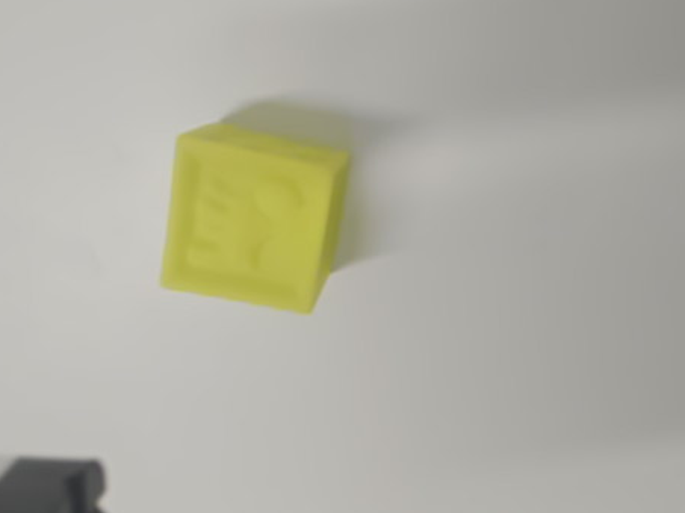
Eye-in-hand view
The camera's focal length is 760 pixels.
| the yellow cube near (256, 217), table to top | 5.2 centimetres. |
